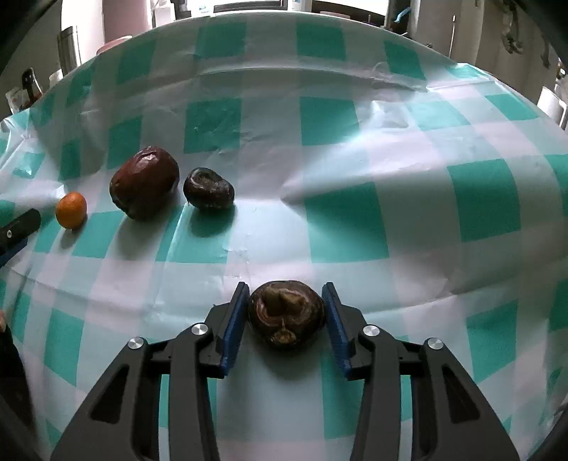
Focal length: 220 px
Operator: Nearer to camera: pixel (309, 275), or pixel (220, 410)? Answer in JSON.
Robot: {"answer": "pixel (220, 410)"}
Operator: Of the two, pixel (374, 147) and pixel (419, 208), which one is farther back? Answer in JSON.
Robot: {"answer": "pixel (374, 147)"}
Operator: Pixel (447, 296) is how far from the camera? (Unit: centimetres) Answer in JSON.
Robot: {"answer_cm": 12.3}
Operator: Taking depth into account, what's the distance between pixel (450, 307) and pixel (220, 410)? (Unit: centimetres) Answer in JSON.
Robot: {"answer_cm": 16.3}
Operator: Checking: how far is pixel (266, 245) from my camera right now? (Unit: centimetres) Answer in JSON.
Robot: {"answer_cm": 15.4}
Operator: Estimate how far from the lens pixel (450, 307) is. (Unit: centimetres) Answer in JSON.
Robot: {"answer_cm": 11.9}
